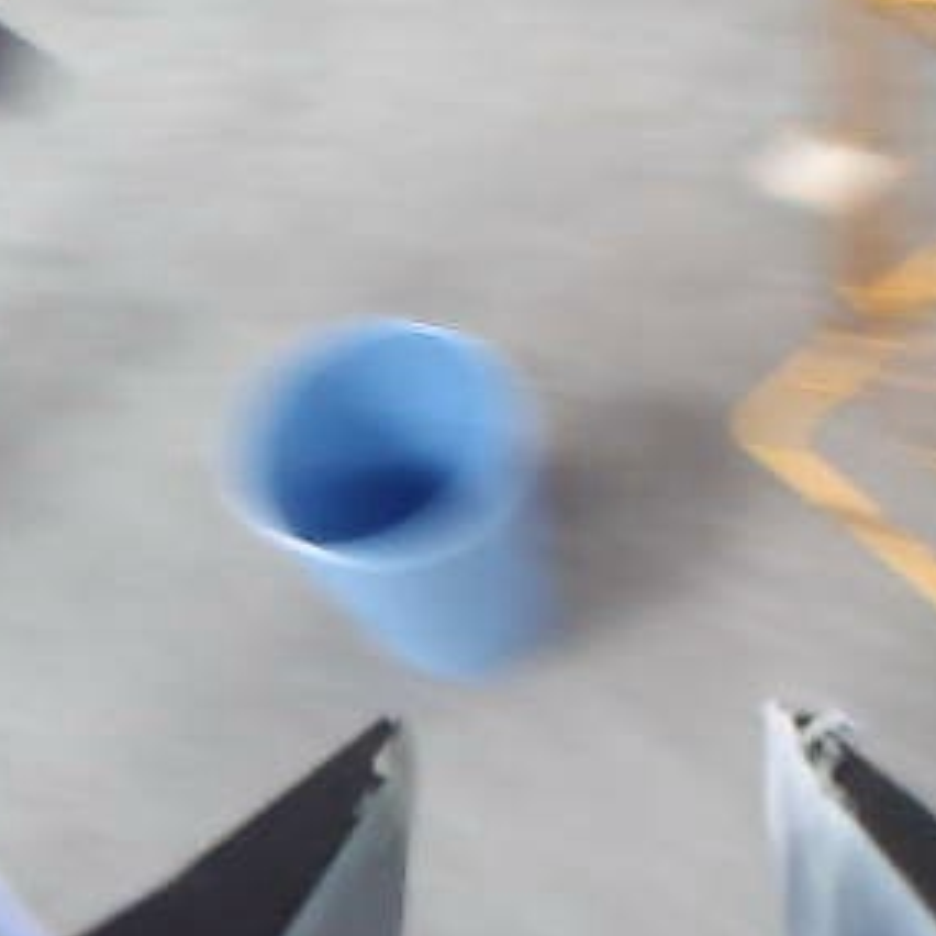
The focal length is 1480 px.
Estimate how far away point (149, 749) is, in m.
0.498
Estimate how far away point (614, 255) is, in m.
0.592
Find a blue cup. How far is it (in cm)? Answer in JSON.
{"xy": [380, 456], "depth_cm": 49.1}
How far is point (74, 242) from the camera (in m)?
0.632
